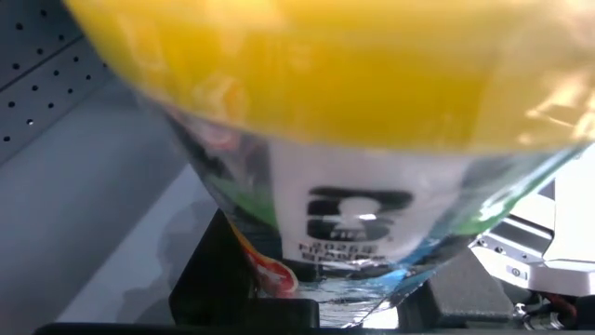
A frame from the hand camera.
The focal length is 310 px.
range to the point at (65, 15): 28.6 cm.
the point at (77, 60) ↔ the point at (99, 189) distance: 14.3 cm.
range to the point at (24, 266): 24.2 cm.
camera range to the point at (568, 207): 38.2 cm.
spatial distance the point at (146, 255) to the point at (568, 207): 48.2 cm.
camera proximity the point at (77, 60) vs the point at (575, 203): The point at (77, 60).
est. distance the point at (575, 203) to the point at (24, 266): 58.7 cm.
